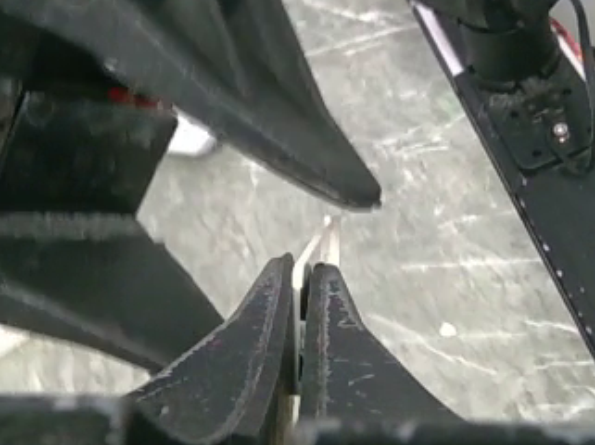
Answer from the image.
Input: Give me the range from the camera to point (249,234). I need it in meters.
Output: 0.562 meters.
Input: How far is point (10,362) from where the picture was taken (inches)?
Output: 23.1 inches.
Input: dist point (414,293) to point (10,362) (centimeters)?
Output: 32.8 centimeters.
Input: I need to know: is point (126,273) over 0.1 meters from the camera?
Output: Yes.
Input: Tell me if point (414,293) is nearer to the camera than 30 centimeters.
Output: No.
